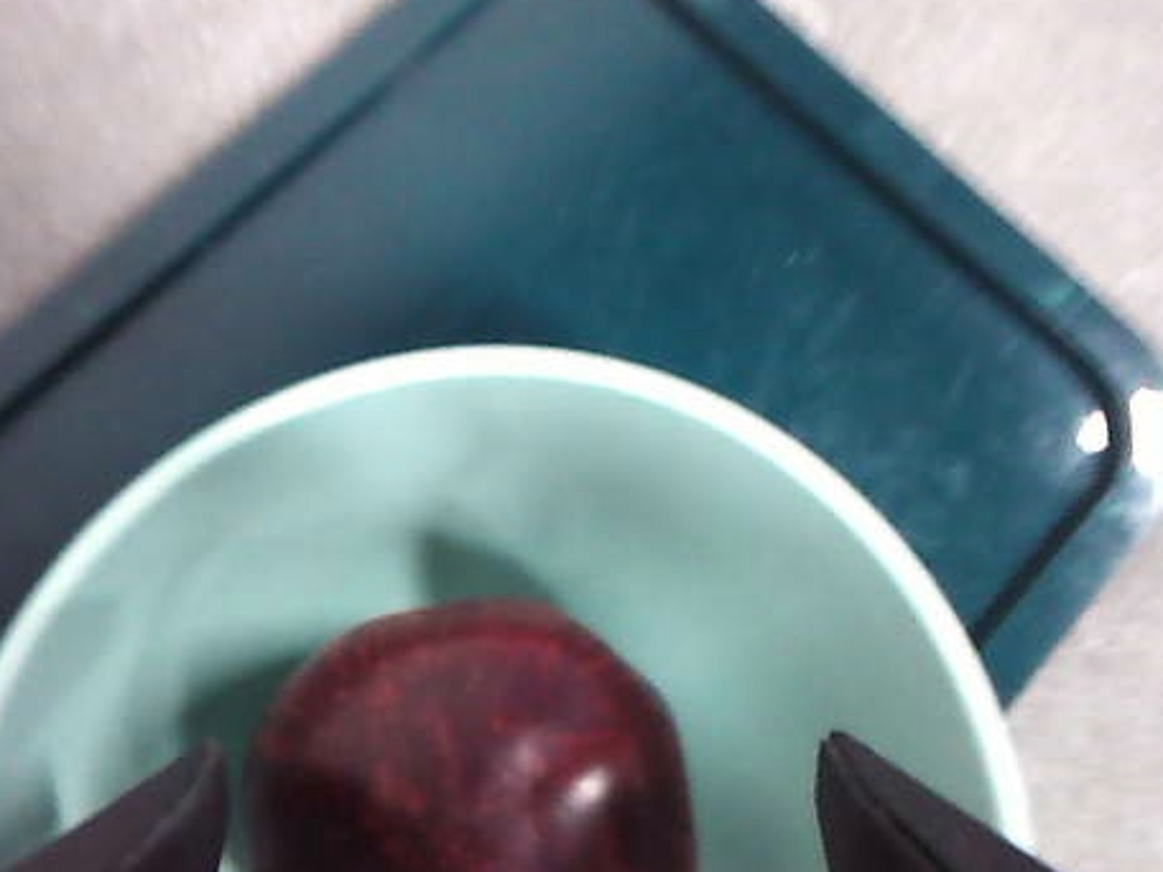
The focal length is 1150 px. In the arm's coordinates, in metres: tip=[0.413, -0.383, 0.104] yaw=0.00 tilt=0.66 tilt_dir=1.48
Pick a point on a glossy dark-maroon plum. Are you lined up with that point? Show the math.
Glossy dark-maroon plum: pixel (470, 840)
Where the gripper would land if lowered straight down: (530, 777)
Gap right in the image ≈ -0.006 m
Gap up in the image ≈ -0.007 m
Image right, in the arm's axes = (cos(yaw), sin(yaw)) = (cos(0.00), sin(0.00)) = (1.000, 0.000)
Image up, in the arm's axes = (-sin(yaw), cos(yaw)) = (0.000, 1.000)
Move = gap right × image right + gap up × image up = -0.006 × (1.000, 0.000) + (-0.007) × (0.000, 1.000) = (-0.006, -0.007) m
Target = tip + move = (0.413, -0.383) + (-0.006, -0.007) = (0.407, -0.390) m
Distance to move = √((-0.006)² + (-0.007)²) = 0.009 m
Lined up (within 0.02 m)? 0.009 < 0.02, so yes
